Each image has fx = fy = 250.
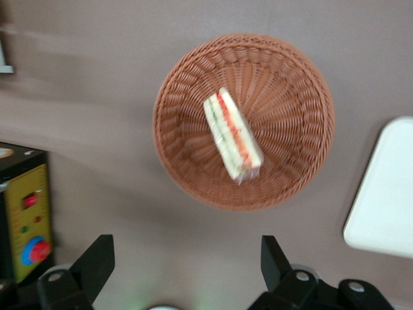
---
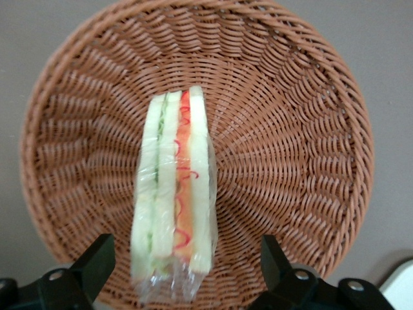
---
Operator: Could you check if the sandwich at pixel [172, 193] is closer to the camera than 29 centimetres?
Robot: yes
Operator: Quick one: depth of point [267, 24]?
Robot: Approximately 18.5 centimetres.
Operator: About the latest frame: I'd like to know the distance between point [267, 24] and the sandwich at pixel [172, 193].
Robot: Around 14.1 centimetres.
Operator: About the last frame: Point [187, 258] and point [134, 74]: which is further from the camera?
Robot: Point [134, 74], I'd say.
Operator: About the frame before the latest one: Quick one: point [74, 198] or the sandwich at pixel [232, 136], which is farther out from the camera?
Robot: point [74, 198]
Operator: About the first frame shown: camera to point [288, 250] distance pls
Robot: Around 53.8 centimetres.
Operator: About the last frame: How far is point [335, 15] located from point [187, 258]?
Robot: Just about 25.1 centimetres.
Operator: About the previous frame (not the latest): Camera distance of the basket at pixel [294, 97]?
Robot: I'd say 42.1 centimetres.
